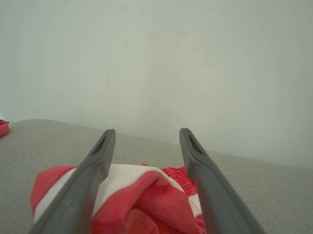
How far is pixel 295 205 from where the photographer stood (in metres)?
0.218

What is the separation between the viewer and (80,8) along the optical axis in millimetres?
563

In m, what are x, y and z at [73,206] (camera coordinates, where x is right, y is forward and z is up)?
(-0.032, 0.058, -0.034)

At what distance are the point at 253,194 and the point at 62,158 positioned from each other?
0.336 m

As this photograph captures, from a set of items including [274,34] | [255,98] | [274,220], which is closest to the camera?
[274,220]

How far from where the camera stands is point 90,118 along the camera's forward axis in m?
0.696

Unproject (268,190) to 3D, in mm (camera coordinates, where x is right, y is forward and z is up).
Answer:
(177, 245, -116)

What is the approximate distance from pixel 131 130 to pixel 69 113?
0.326 meters

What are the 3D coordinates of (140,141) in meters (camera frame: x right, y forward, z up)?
(-0.038, 0.382, -0.059)

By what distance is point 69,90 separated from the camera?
2.273 feet

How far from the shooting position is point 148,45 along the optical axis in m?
0.514

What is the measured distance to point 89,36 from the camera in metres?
0.582

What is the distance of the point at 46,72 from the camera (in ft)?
2.339

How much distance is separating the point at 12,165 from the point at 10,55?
0.781 m

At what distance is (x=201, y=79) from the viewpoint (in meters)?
0.487

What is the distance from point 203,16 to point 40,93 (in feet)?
2.546

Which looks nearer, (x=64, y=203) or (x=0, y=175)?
(x=64, y=203)

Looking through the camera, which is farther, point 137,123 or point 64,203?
point 137,123

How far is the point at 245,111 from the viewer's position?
1.533 feet

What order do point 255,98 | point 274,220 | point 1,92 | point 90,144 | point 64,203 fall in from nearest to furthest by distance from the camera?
point 64,203, point 274,220, point 90,144, point 255,98, point 1,92

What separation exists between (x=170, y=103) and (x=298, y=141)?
0.378m

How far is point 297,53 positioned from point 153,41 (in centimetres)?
37.2
